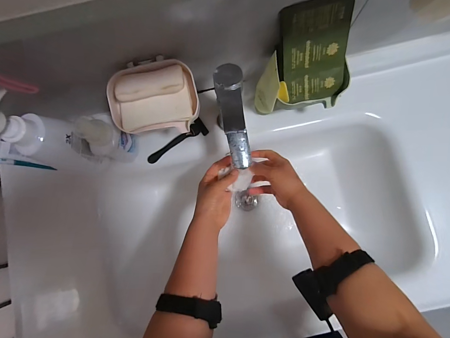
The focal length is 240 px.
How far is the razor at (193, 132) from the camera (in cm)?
50.8
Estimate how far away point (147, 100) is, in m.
0.34
